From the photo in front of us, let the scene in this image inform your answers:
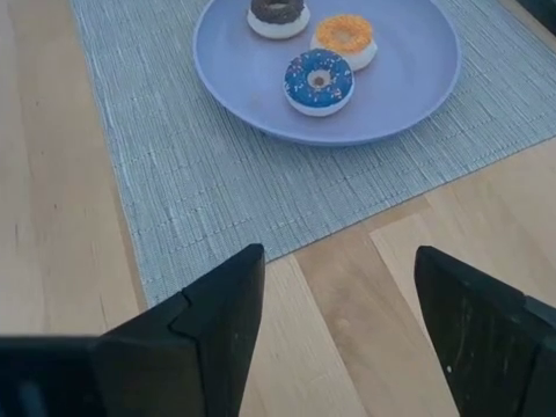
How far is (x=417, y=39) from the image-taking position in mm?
297

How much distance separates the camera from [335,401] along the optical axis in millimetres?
188

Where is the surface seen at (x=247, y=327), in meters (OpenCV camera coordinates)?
(-0.007, 0.027, 0.087)

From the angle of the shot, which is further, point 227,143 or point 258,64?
point 258,64

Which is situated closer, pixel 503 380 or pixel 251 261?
pixel 503 380

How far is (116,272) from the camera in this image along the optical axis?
22.6 centimetres

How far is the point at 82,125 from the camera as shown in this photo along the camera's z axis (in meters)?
0.280

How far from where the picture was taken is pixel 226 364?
0.074 meters

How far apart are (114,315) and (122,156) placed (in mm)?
109

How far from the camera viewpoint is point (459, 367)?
81mm

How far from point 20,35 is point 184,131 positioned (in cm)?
18.3

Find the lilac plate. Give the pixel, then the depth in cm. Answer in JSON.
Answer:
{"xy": [423, 93], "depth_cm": 27.0}

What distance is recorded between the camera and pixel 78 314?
215mm

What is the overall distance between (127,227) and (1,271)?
7.3cm

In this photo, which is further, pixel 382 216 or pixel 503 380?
pixel 382 216

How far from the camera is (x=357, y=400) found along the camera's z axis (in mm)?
187

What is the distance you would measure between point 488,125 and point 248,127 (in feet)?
0.579

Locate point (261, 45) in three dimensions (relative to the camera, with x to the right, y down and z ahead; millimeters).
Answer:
(-13, -131, 305)
